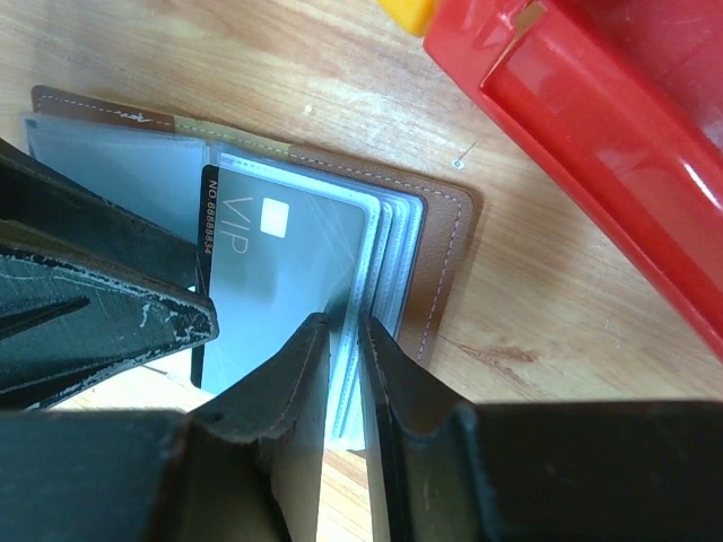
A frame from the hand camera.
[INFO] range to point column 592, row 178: 9.1 cm
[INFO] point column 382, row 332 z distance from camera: 12.3 cm
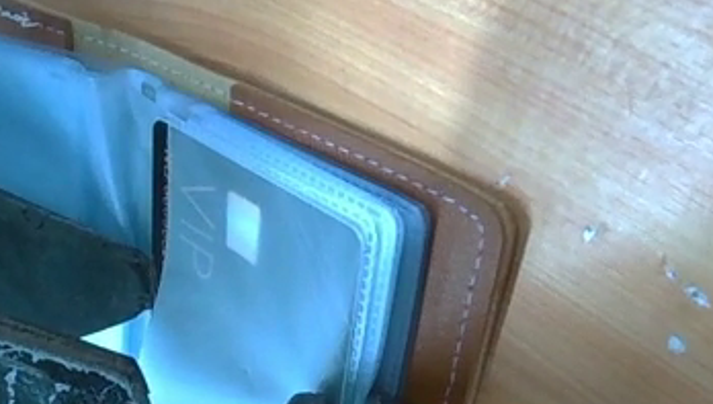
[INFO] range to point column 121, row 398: 13.2 cm
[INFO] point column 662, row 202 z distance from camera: 11.0 cm
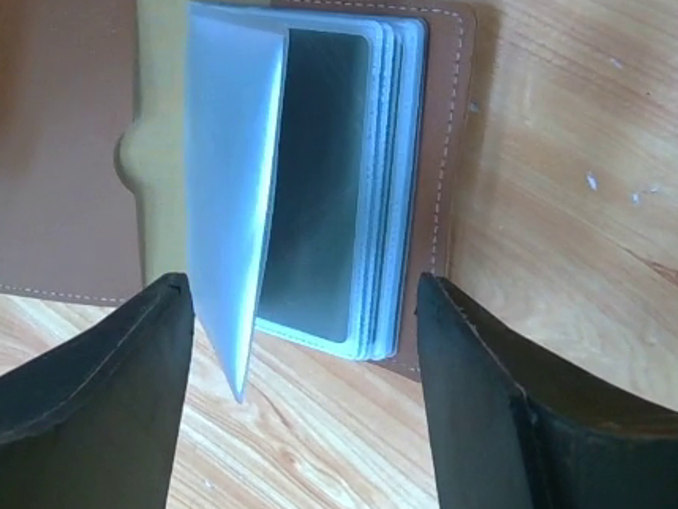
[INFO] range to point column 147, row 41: 18.8 cm
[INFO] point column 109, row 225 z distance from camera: 21.1 cm
